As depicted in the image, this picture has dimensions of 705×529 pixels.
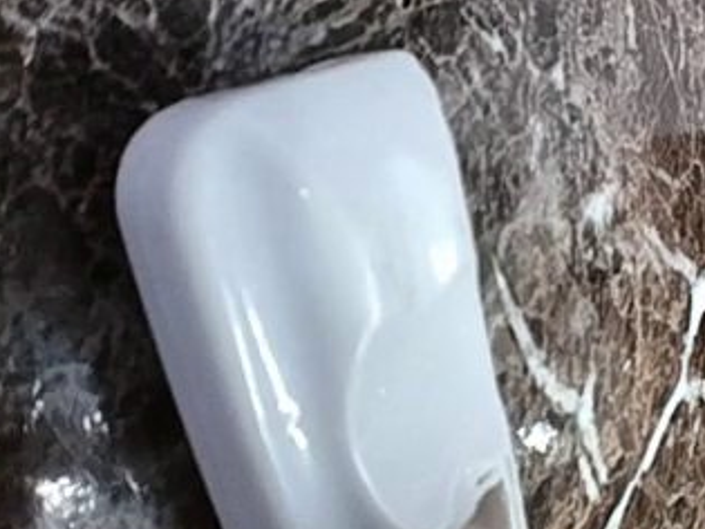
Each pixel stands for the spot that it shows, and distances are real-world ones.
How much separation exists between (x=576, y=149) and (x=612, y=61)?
0.026m

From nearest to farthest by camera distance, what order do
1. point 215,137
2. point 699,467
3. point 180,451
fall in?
1. point 215,137
2. point 180,451
3. point 699,467

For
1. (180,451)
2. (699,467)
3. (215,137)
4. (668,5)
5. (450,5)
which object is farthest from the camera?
(699,467)

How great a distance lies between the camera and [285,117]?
3.00 inches

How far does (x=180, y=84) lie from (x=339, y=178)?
2.5 cm

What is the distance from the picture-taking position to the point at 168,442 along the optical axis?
9.3cm

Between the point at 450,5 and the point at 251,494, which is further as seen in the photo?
the point at 450,5

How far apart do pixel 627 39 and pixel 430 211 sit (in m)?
0.105

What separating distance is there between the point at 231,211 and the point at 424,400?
33mm

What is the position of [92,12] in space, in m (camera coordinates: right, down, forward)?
(-0.030, -0.028, 0.081)

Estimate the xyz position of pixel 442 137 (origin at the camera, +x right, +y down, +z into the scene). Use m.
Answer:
(0.011, -0.015, 0.092)

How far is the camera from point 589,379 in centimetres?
16.0

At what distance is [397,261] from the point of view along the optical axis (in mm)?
85

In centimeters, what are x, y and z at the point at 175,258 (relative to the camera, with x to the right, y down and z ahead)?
(-1.7, 0.0, 7.2)

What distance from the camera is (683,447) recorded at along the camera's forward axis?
202 millimetres

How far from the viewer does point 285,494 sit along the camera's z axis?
7.8cm

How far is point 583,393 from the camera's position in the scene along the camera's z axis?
0.159 m

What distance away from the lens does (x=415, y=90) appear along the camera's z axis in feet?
0.295

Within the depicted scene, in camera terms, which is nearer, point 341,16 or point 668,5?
point 341,16

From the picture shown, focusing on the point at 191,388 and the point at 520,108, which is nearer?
the point at 191,388

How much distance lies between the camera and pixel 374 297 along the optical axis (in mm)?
83

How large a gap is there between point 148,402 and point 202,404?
0.055ft
